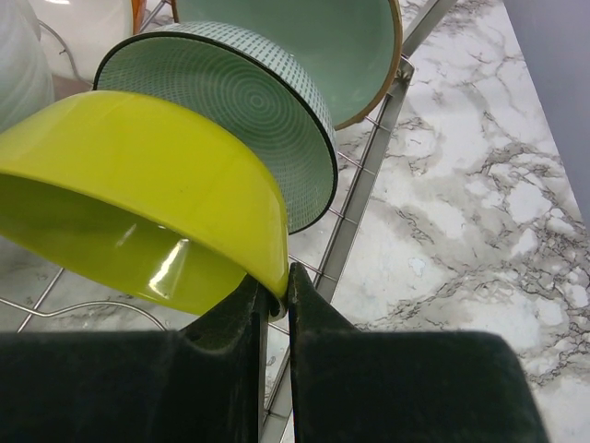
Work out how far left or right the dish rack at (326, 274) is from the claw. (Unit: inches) right 1.1
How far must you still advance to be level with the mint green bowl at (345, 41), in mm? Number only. 127
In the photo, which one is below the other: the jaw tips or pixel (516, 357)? pixel (516, 357)
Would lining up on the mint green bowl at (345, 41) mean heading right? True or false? true
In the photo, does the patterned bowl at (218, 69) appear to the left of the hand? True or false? true
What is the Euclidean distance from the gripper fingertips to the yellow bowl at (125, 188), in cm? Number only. 7.9
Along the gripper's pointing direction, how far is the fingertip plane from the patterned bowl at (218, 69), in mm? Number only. 85
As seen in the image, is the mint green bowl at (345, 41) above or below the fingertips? above
